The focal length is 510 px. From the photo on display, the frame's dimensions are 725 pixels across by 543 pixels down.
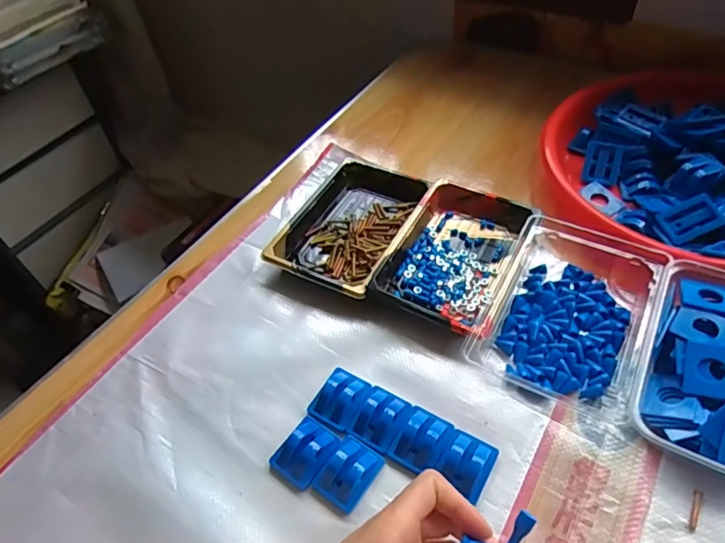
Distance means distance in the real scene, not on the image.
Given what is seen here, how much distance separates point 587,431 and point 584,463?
2.6cm

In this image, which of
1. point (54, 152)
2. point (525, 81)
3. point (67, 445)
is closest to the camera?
point (67, 445)

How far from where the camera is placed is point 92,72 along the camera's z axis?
3.379ft

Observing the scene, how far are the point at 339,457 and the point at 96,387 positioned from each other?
217 mm

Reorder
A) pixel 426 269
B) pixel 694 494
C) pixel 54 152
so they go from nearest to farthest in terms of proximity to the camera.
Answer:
1. pixel 694 494
2. pixel 426 269
3. pixel 54 152

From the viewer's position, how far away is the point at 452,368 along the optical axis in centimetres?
41.2

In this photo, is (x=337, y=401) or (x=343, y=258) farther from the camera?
(x=343, y=258)

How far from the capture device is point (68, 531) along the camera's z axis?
1.151 feet

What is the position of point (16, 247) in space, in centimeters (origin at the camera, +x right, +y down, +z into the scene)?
(-72.5, -5.0, 107.7)

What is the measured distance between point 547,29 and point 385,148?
303 millimetres

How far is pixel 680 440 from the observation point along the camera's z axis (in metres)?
0.347

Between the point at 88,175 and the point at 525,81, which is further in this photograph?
the point at 88,175

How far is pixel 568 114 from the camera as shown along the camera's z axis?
56.8 cm

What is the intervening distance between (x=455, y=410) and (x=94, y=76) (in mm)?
1022

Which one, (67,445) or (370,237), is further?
(370,237)

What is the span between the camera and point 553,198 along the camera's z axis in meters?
0.526

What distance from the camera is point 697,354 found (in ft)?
1.222

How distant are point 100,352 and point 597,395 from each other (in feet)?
1.334

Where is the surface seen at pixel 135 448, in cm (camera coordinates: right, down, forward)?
(-16.9, 13.1, 38.1)

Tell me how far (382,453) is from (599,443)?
15.4cm

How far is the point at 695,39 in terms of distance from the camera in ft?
2.076

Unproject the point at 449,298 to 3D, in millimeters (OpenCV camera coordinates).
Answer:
(76, 23, 452)

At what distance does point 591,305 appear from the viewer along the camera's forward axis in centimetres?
43.5
